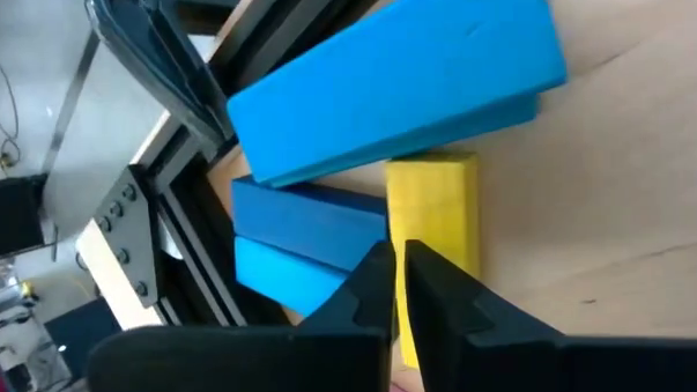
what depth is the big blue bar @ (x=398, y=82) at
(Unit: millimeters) 85
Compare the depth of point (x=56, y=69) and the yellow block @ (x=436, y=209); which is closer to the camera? yellow block @ (x=436, y=209)
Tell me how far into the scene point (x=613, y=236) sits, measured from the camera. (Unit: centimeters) 9.6
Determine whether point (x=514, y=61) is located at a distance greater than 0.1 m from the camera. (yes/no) no
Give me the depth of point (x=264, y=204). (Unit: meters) 0.143
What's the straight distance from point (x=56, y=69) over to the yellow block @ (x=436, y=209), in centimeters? 252.3
